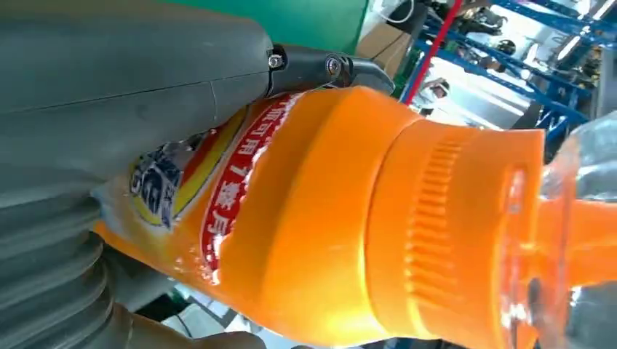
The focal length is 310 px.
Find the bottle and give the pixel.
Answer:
[350,241]

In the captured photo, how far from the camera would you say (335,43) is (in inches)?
26.77

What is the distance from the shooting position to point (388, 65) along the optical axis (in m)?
0.830
